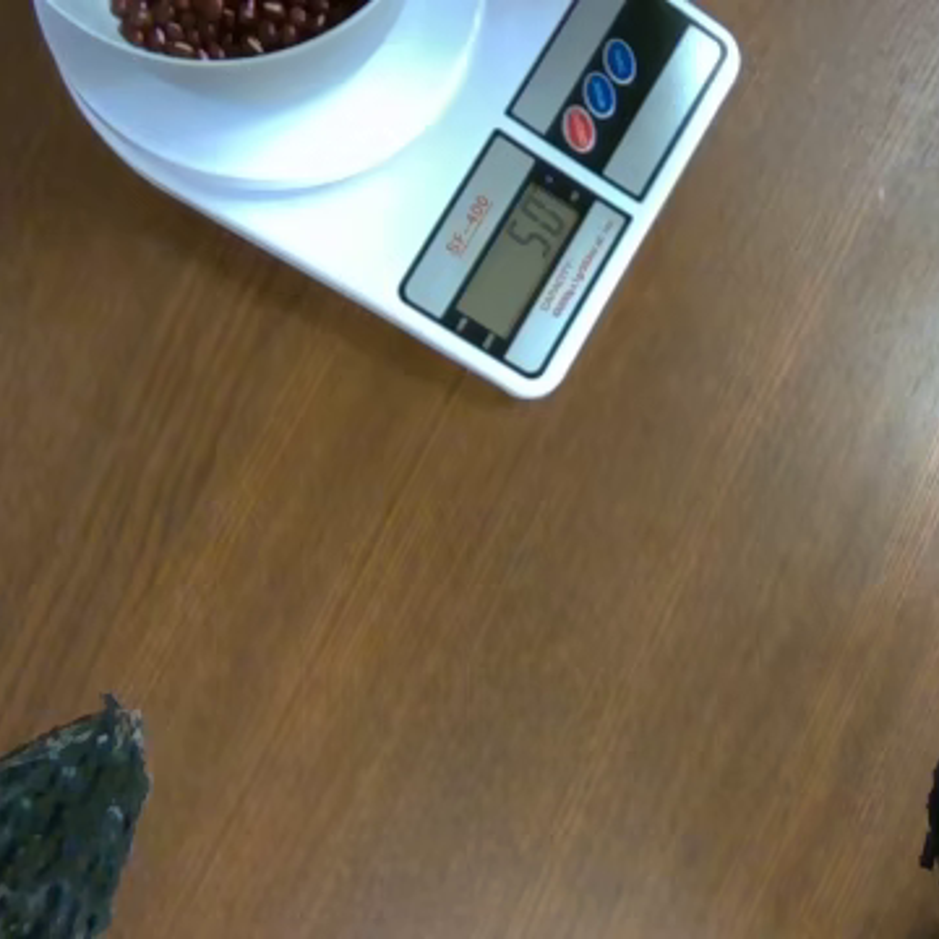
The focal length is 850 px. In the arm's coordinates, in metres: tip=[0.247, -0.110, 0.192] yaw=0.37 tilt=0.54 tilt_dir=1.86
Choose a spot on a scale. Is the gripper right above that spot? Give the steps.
Scale: pixel (455, 183)
Going straight down, the gripper lands at: (520, 616)
Offset right in the picture ≈ -0.024 m
Offset up in the picture ≈ 0.146 m
Picture right, in the arm's axes = (cos(yaw), sin(yaw)) = (cos(0.37), sin(0.37)) = (0.932, 0.362)
Picture up, in the arm's axes = (-sin(yaw), cos(yaw)) = (-0.362, 0.932)
Move = offset right × picture right + offset up × picture up = -0.024 × (0.932, 0.362) + 0.146 × (-0.362, 0.932) = (-0.075, 0.127) m
New position = tip + move = (0.247, -0.110) + (-0.075, 0.127) = (0.172, 0.017) m
Distance to move = √((-0.075)² + 0.127²) = 0.147 m
Lined up (within 0.02 m)? 0.147 ≥ 0.02, so no
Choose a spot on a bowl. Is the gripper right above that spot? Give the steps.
Bowl: pixel (303, 69)
Going straight down, the gripper lands at: (520, 616)
Offset right in the picture ≈ -0.064 m
Offset up in the picture ≈ 0.157 m
Picture right, in the arm's axes = (cos(yaw), sin(yaw)) = (cos(0.37), sin(0.37)) = (0.932, 0.362)
Picture up, in the arm's axes = (-sin(yaw), cos(yaw)) = (-0.362, 0.932)
Move = offset right × picture right + offset up × picture up = -0.064 × (0.932, 0.362) + 0.157 × (-0.362, 0.932) = (-0.116, 0.123) m
New position = tip + move = (0.247, -0.110) + (-0.116, 0.123) = (0.131, 0.013) m
Distance to move = √((-0.116)² + 0.123²) = 0.169 m
Lined up (within 0.02 m)? 0.169 ≥ 0.02, so no
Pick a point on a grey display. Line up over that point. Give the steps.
Grey display: pixel (536, 230)
Going straight down, the gripper lands at: (520, 616)
Offset right in the picture ≈ 0.003 m
Offset up in the picture ≈ 0.132 m
Picture right, in the arm's axes = (cos(yaw), sin(yaw)) = (cos(0.37), sin(0.37)) = (0.932, 0.362)
Picture up, in the arm's axes = (-sin(yaw), cos(yaw)) = (-0.362, 0.932)
Move = offset right × picture right + offset up × picture up = 0.003 × (0.932, 0.362) + 0.132 × (-0.362, 0.932) = (-0.045, 0.124) m
New position = tip + move = (0.247, -0.110) + (-0.045, 0.124) = (0.202, 0.014) m
Distance to move = √((-0.045)² + 0.124²) = 0.132 m
Already lined up (within 0.02 m)? 0.132 ≥ 0.02, so no
